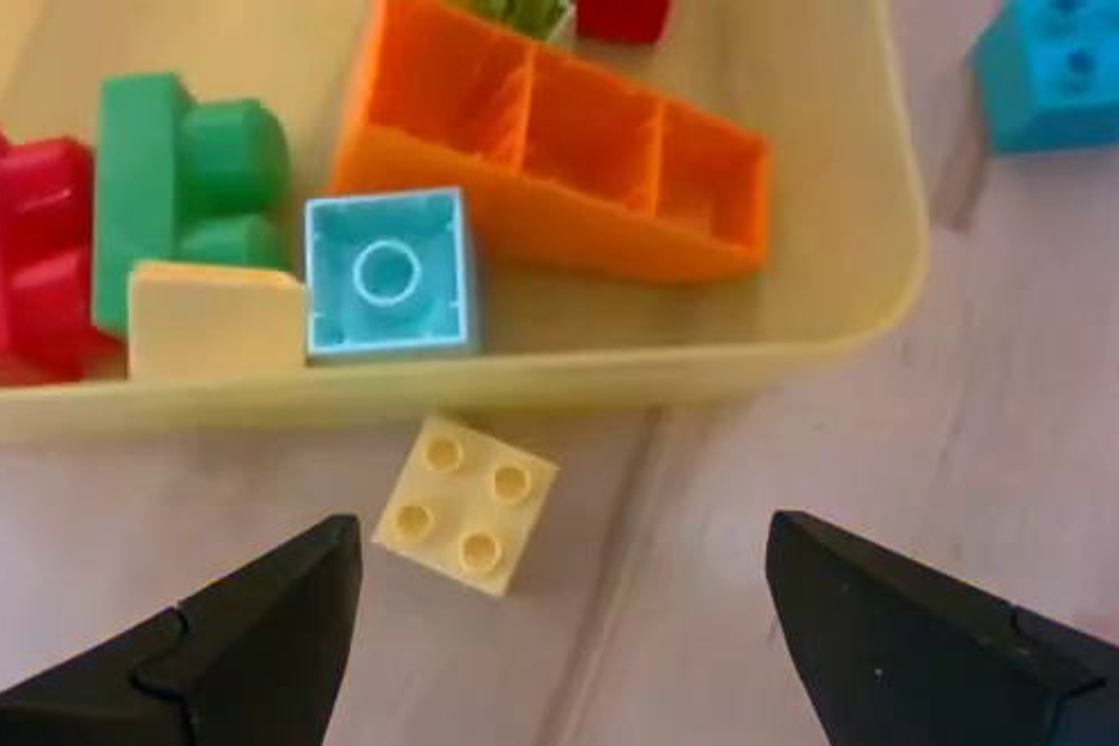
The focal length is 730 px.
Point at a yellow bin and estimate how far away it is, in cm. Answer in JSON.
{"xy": [783, 64], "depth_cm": 19.4}
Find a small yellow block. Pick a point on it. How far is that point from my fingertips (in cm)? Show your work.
Where the fingertips would meet: pixel (569, 541), depth ≈ 11.0 cm
Small yellow block: pixel (466, 500), depth ≈ 16.1 cm
Forward = object depth − fingertip depth = 16.1 − 11.0 = 5.1 cm
Right of the fingertips ≈ -1.8 cm
Down from the fingertips ≈ 0.0 cm
Distance = √(forward² + right² + down²) = √(5.1² + (-1.8)² + 0.0²) = 5.4 cm
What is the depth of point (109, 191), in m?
0.171
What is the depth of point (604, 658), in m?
0.171
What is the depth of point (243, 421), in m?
0.184
